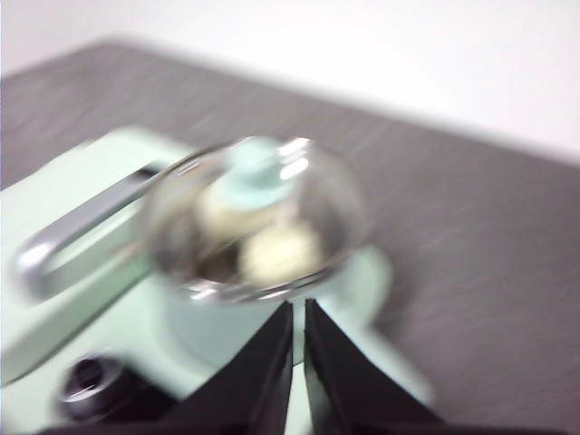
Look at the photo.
Report the depth value at the spot at pixel x=189, y=335. Use cm. Digits only.
Answer: 27.0
Is the camera closer to the spot at pixel x=514, y=310 than to the steamer at pixel x=264, y=236? Return a boolean.
Answer: False
Looking at this photo, what's the depth of the spot at pixel x=455, y=310? Use cm. Digits only.
Answer: 39.9
Is the spot at pixel x=131, y=27 or the spot at pixel x=149, y=91 the nearer one?
Answer: spot at pixel x=149, y=91
